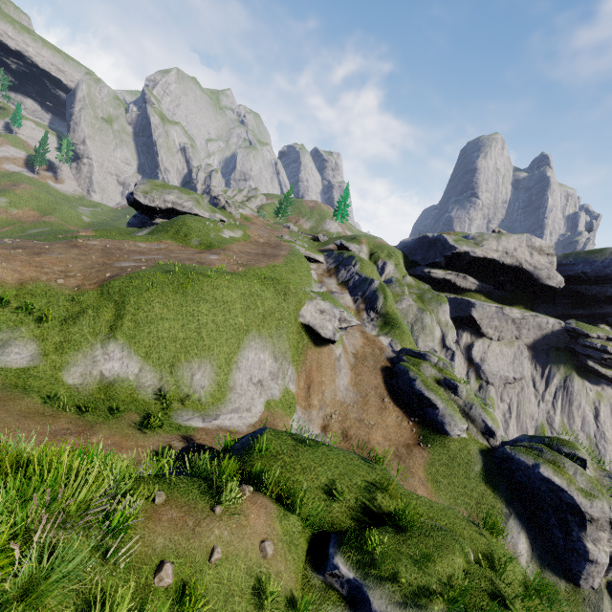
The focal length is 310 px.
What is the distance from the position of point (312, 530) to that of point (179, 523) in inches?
125

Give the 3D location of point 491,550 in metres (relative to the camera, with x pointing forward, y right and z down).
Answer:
(7.77, 4.72, 6.20)

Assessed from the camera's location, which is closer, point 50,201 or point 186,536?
point 186,536

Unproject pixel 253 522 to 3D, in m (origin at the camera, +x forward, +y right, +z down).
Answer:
(6.79, -1.16, 4.80)

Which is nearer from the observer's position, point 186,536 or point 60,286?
point 186,536

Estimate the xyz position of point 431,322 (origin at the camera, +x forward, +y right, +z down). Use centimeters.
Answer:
(4275, 1757, 234)

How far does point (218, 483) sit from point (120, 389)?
29.8ft

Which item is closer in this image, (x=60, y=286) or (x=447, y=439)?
(x=60, y=286)

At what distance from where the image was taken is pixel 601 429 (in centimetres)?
4656

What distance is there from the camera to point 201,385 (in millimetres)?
15773

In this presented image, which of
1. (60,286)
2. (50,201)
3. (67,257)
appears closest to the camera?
(60,286)

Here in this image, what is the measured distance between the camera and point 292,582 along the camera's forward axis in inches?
261

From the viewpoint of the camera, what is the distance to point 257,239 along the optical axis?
133ft

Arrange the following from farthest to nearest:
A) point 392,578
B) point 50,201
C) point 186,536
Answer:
1. point 50,201
2. point 392,578
3. point 186,536

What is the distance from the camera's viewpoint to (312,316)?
20.7 m

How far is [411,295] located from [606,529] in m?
35.1

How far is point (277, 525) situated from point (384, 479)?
348 cm

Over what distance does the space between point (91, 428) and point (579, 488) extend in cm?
2347

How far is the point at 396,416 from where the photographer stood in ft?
70.5

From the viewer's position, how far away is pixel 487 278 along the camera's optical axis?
54.8 meters

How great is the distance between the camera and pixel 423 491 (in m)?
17.0

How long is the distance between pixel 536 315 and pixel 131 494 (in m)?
60.0

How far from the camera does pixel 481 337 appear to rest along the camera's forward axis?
168ft
